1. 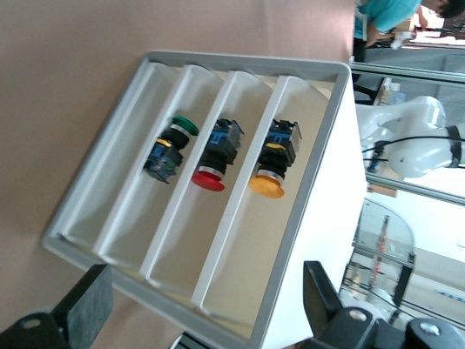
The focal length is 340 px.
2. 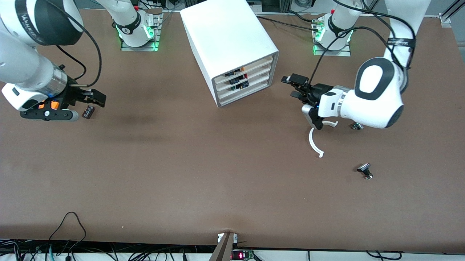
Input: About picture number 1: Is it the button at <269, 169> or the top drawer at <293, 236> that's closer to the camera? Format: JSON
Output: {"answer": "top drawer"}
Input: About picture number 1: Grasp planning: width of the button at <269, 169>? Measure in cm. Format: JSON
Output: {"answer_cm": 4}
